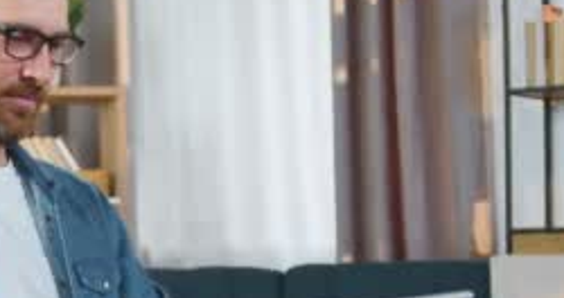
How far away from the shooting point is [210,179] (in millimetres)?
4987

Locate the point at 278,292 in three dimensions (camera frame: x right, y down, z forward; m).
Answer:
(-0.01, 0.37, 4.08)

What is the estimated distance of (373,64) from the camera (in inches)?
181

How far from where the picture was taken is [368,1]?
461 cm

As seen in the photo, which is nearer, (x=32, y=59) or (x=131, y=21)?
(x=32, y=59)

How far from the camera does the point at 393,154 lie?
180 inches

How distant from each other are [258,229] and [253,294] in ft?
2.66

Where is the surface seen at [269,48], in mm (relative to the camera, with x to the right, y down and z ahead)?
(-39, -309, 4922)

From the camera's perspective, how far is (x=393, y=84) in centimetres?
458

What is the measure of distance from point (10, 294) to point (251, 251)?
2.97 m

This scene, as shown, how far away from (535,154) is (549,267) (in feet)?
2.57

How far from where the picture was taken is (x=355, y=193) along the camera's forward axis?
15.1 ft

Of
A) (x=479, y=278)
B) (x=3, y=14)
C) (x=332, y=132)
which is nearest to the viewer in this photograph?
(x=3, y=14)

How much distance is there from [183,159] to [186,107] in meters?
0.17

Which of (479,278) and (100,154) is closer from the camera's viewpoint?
(479,278)

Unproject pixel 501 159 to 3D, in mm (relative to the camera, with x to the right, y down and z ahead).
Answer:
(628, 31, 4634)

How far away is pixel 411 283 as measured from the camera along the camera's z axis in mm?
3979

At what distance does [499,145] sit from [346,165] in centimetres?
45

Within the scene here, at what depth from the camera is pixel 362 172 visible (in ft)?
15.1

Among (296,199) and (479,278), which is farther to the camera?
(296,199)

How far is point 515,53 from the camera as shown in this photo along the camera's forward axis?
15.4 ft

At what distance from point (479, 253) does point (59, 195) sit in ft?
8.30

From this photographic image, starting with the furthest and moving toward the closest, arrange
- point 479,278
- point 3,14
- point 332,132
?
point 332,132 → point 479,278 → point 3,14
